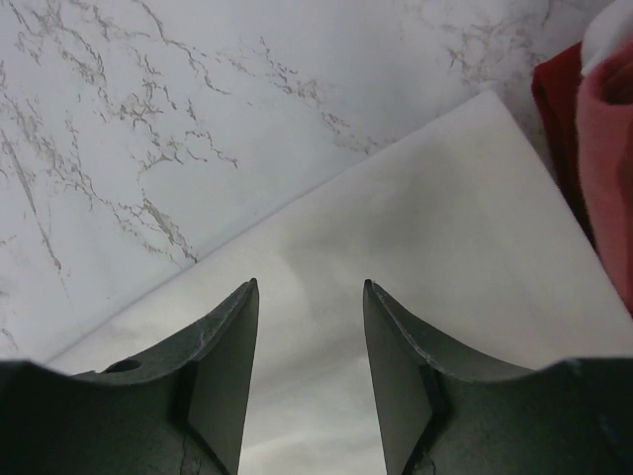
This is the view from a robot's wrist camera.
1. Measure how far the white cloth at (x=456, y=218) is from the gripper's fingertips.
~66 mm
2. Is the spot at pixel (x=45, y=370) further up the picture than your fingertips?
no
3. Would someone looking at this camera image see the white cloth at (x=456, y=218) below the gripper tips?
no
